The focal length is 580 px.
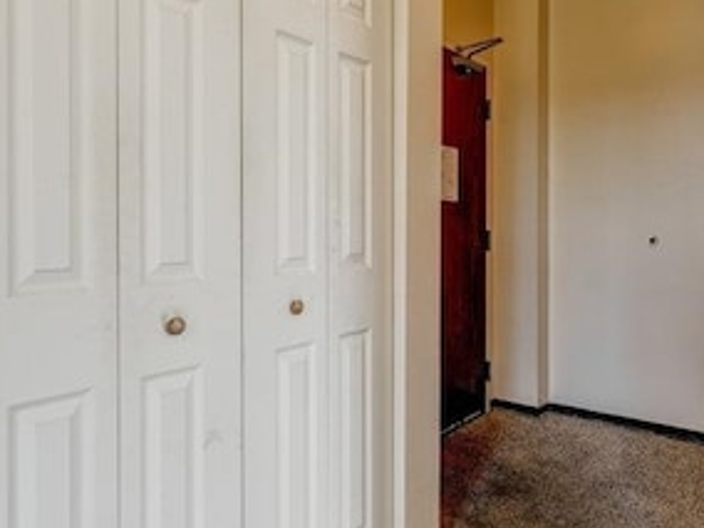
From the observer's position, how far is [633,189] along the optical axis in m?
3.30

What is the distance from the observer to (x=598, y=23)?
3.31 m

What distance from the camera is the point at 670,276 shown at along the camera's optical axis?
324cm

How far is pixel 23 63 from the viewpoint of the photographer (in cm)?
93

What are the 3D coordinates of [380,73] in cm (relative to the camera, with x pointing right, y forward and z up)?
(8, 173, 61)

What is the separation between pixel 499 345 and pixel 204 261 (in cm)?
276

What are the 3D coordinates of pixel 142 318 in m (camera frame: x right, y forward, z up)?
(-0.42, 1.17, -0.10)

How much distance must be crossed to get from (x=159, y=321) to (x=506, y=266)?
278cm

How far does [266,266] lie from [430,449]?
0.99m

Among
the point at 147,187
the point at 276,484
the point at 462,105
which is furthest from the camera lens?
the point at 462,105

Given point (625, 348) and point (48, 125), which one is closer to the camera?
point (48, 125)

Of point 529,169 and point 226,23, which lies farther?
point 529,169

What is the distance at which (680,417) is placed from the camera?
10.8 ft

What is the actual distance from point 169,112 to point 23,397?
1.95 ft

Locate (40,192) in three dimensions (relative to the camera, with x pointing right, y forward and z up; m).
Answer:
(-0.55, 0.98, 0.13)

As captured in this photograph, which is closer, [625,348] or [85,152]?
[85,152]

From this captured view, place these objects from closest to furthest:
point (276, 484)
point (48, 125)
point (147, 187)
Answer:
point (48, 125), point (147, 187), point (276, 484)

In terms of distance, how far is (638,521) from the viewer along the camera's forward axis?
2.40m

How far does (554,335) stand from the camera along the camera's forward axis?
3670mm

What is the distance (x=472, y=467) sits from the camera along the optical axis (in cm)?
288

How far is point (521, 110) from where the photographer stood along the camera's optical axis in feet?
11.3

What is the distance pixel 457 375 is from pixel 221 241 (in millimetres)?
2307

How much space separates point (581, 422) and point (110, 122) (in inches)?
128
